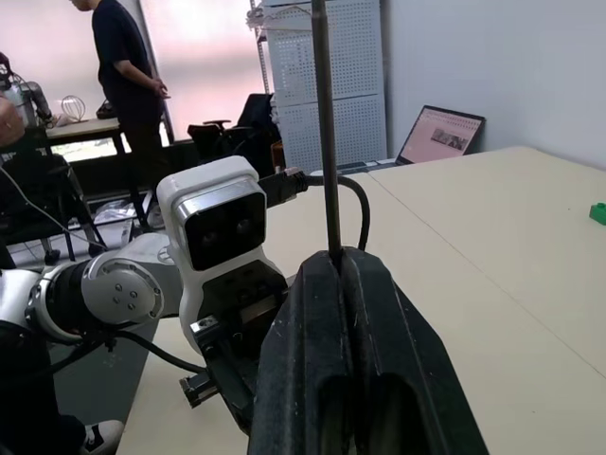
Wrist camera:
### Taking 40 cm as the threshold, is the surface at 107,342 beyond it from the camera? True or false?
False

### Taking 30 cm as the threshold, is the surface at 198,277 beyond it from the camera? True or false?
False

### Taking 20 cm as the threshold, is the surface at 379,293 beyond it from the camera? True or false?
False

